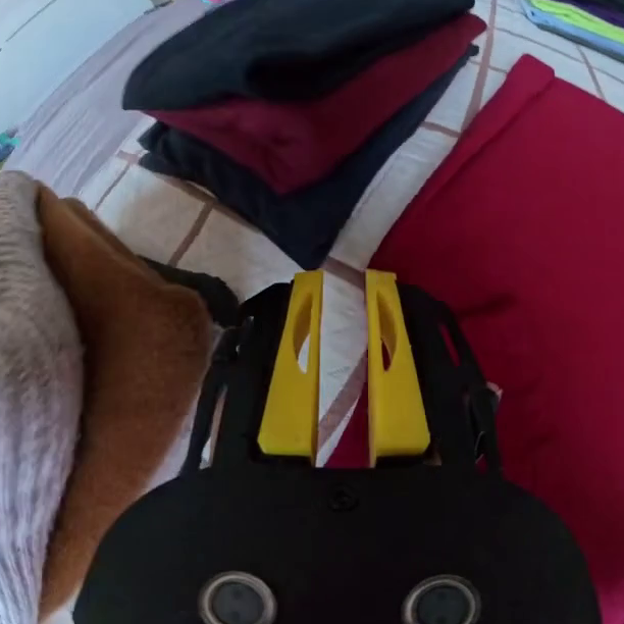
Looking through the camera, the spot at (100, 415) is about 10.6 cm away.
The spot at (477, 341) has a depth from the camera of 16.5 cm.
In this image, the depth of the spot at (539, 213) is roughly 17.5 cm.
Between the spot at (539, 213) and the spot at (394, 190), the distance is 12.5 cm.
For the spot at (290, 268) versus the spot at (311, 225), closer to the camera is the spot at (311, 225).
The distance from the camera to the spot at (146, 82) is 15.7 cm.
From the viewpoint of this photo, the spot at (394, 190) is 21.8 cm away.
